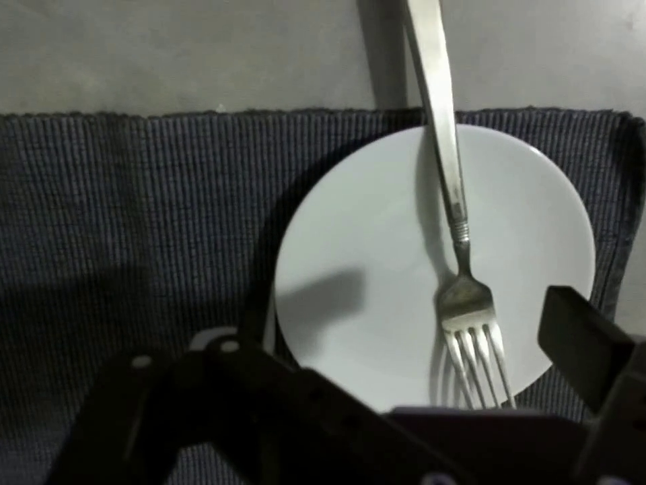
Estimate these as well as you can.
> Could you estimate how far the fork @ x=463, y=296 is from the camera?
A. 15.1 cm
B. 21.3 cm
B
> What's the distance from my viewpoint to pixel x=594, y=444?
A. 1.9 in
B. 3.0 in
B
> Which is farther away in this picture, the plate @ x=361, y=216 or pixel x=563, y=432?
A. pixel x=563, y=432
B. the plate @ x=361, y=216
B
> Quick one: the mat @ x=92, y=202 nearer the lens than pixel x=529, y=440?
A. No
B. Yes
A
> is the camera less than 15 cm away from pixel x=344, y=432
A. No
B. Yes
B
